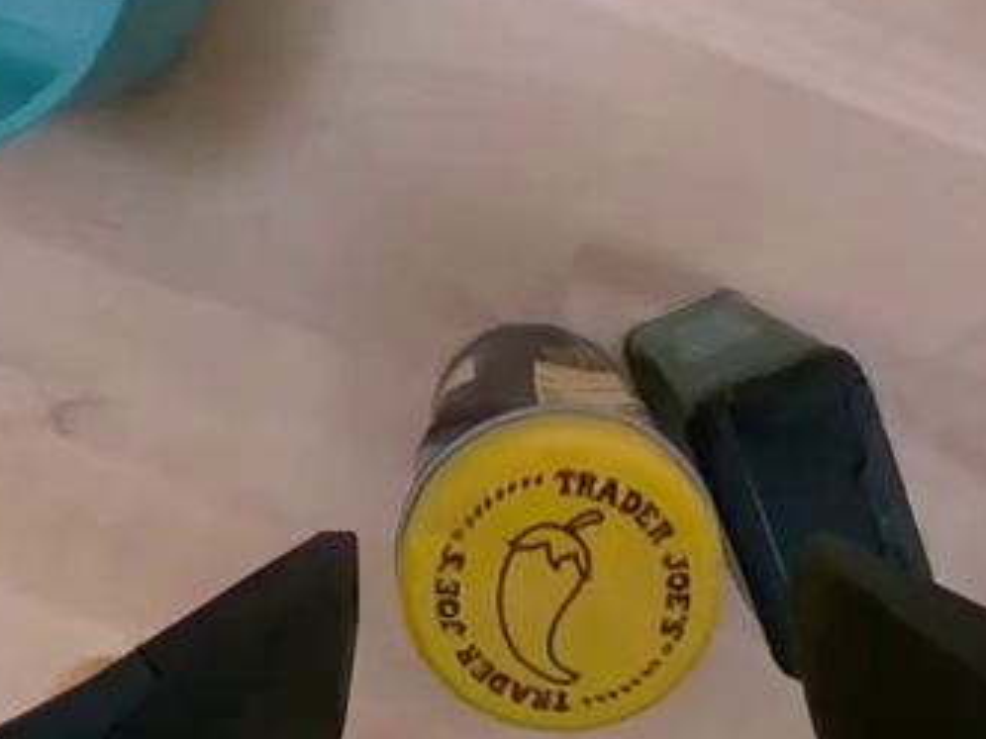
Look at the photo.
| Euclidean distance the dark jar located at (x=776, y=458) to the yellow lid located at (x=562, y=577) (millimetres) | 49 |
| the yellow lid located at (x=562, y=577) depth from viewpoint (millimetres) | 138 |
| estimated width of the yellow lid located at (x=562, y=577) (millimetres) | 47 |
